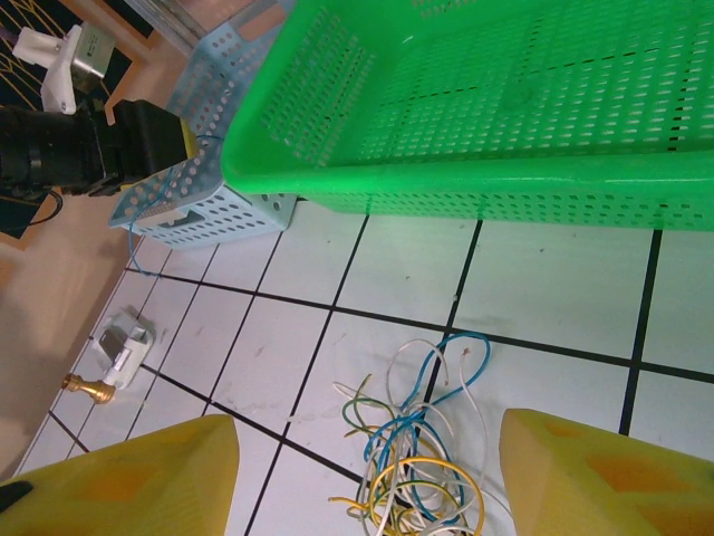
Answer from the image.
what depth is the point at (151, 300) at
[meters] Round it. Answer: Around 0.52 meters.
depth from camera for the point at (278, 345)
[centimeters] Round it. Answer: Around 35 centimeters.
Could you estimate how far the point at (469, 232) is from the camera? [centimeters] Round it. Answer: Around 29 centimeters.
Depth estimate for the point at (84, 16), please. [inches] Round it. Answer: Around 24 inches.
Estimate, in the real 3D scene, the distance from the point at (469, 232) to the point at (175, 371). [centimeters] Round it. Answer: Around 31 centimeters.
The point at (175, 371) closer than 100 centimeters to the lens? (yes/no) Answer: Yes.
